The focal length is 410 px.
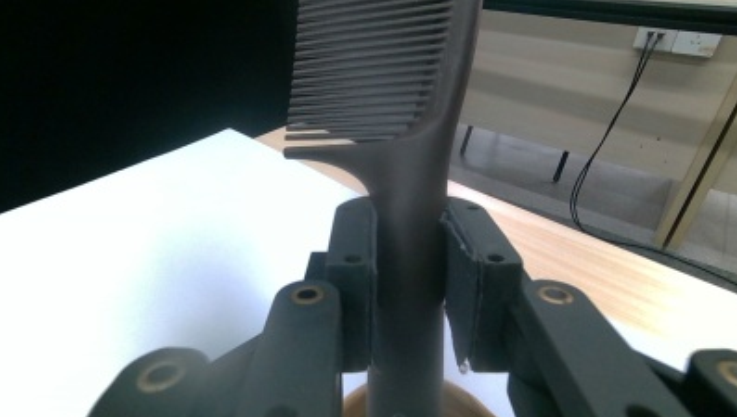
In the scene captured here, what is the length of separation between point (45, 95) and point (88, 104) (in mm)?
58

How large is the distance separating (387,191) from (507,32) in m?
1.372

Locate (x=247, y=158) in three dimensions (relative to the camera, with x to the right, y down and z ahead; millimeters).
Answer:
(-126, -52, 421)

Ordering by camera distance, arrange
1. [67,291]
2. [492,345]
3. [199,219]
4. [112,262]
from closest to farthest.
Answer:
[492,345] → [67,291] → [112,262] → [199,219]

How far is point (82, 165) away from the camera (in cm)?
68.8

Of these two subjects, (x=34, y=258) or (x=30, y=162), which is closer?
(x=34, y=258)

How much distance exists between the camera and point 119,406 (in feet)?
0.174

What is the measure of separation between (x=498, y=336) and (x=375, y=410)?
0.046 meters

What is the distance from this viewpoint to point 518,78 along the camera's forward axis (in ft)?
4.317

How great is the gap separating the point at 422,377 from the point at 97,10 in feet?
2.559

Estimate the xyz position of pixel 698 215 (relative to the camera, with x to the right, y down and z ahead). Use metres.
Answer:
(1.174, 0.026, 1.415)

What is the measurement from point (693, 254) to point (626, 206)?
277mm

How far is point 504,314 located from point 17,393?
0.261 meters

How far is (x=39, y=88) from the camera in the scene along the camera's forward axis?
2.004ft

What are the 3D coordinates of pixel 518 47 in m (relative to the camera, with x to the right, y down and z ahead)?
(0.478, -0.513, 1.270)

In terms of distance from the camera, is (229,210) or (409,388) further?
(229,210)

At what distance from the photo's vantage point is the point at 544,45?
3.978 ft

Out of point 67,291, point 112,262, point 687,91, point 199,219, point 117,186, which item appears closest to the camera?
point 67,291

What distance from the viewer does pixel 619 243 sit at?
52.07 inches

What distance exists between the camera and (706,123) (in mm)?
1058

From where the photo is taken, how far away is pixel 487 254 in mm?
79

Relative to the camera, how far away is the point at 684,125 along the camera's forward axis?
1.090m

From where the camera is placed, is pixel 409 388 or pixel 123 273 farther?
pixel 123 273
